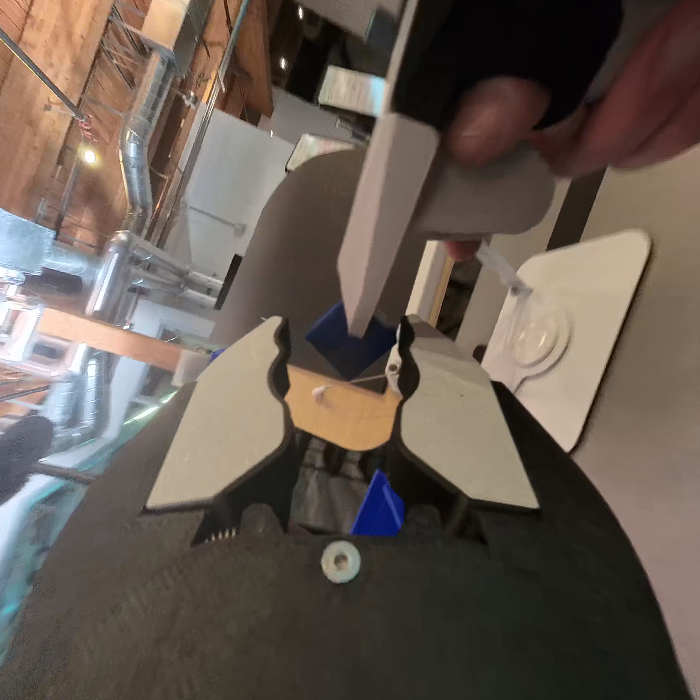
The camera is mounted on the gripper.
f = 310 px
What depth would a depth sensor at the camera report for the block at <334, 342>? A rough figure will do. 12 centimetres
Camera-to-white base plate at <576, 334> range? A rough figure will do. 31 centimetres
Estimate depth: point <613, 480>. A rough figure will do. 25 centimetres
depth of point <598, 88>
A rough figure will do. 10 centimetres
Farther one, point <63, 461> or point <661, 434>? point <63, 461>
